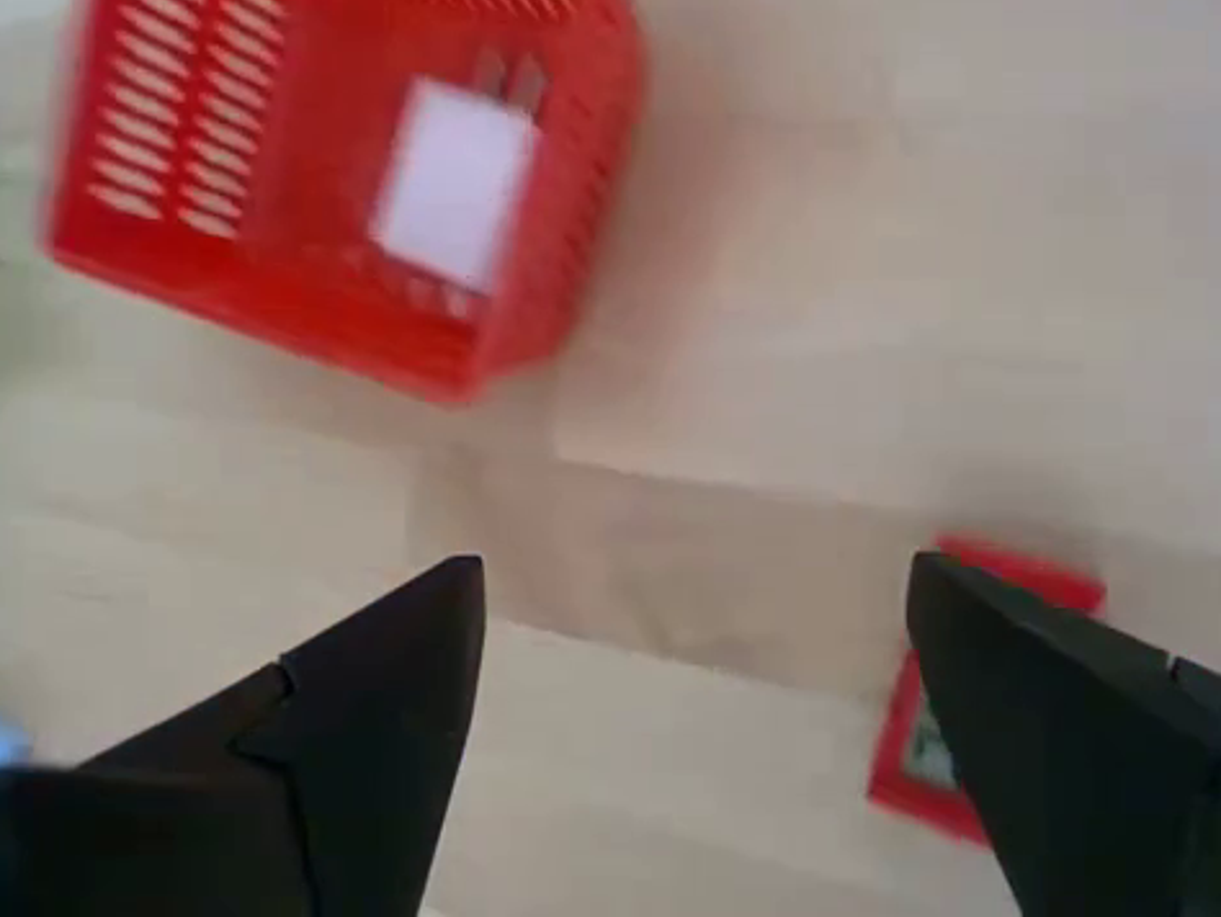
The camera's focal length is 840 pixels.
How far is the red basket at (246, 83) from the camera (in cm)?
23.5
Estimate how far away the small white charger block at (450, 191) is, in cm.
21.0
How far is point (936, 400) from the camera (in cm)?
19.5
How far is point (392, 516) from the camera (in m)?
0.256
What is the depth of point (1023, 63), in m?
0.186
